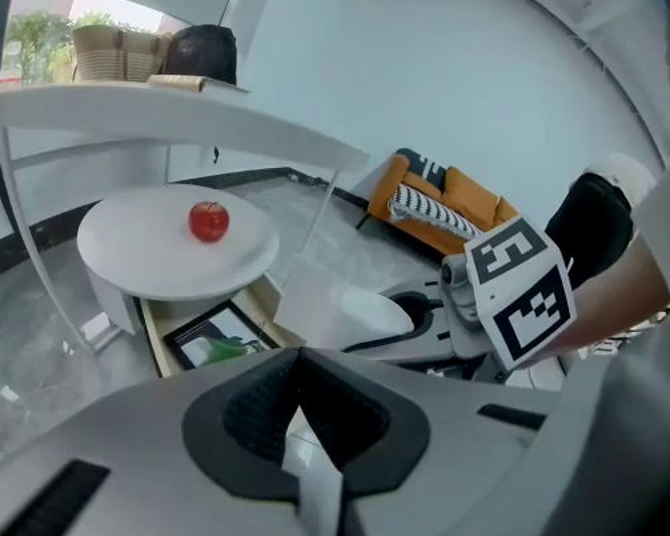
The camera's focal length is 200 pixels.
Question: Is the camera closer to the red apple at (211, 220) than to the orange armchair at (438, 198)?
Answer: yes

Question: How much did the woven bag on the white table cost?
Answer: I can't tell its price from a photo.

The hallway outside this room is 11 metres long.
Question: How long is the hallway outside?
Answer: The hallway outside is 11 metres long.

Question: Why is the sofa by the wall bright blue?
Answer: It's orange, not blue.

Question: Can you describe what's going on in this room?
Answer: A gripper with black fingers is pointed at a room with pale walls and a grey floor, where a red fruit sits on a round white surface above an open drawer. Behind it are a white table holding a woven bag and a dark bag, and an orange sofa with cushions. On the right, someone's arm is next to another device carrying black and white square markers.

